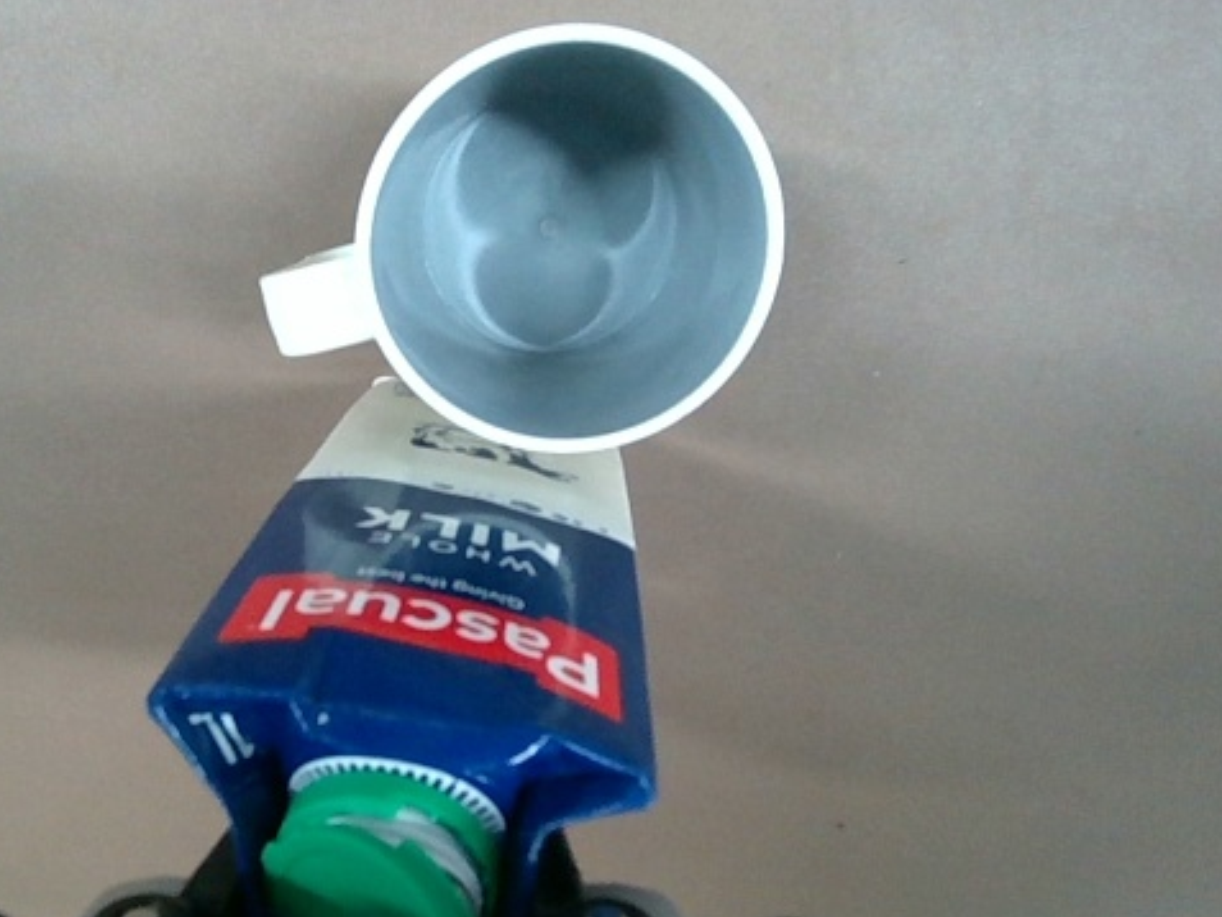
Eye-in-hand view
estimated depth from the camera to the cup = 28.1 cm
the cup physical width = 8.0 cm
